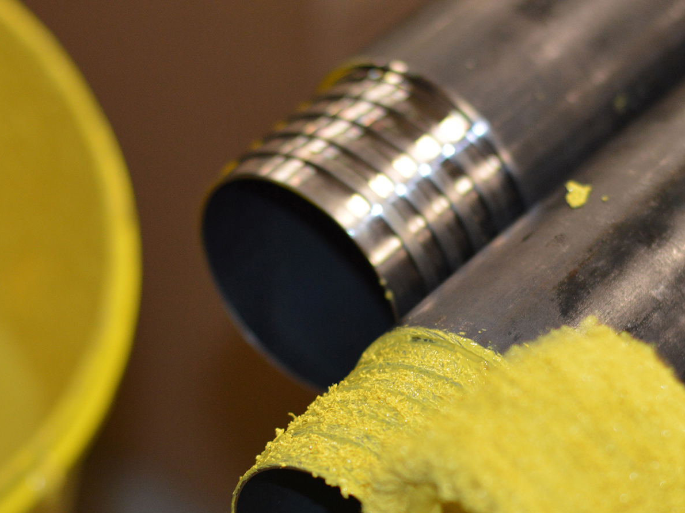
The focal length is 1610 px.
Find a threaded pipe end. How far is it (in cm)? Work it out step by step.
Location: (361, 193)
Endpoints: (235, 312), (474, 114)
Apparent span = sqrt((474 - 235)^2 + (312 - 114)^2) = 310 px
True span: about 7.1 cm
Distance from the camera = focal length * true span / apparent span = 1610 * 7.1 / 310 = 36.9 cm
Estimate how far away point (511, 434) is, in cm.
30.3
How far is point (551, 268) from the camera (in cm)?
34.0
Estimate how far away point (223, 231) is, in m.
0.400
